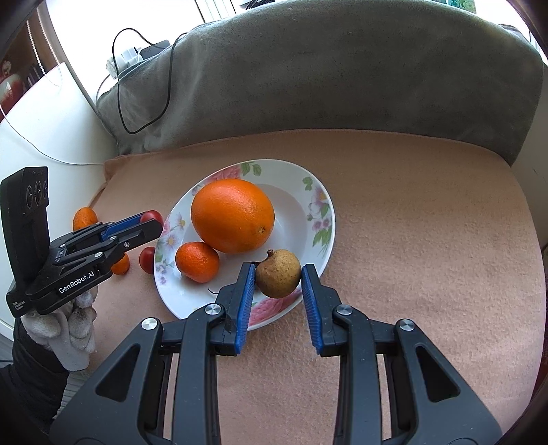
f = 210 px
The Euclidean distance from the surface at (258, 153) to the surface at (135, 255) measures 8.7 inches.
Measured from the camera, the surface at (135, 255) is 9.6 inches away.
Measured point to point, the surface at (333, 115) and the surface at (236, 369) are 11.1 inches apart.
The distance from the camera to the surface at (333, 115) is 9.1 inches.
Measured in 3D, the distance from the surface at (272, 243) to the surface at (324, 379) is 4.9 inches.
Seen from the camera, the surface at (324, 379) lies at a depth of 4.4 inches.
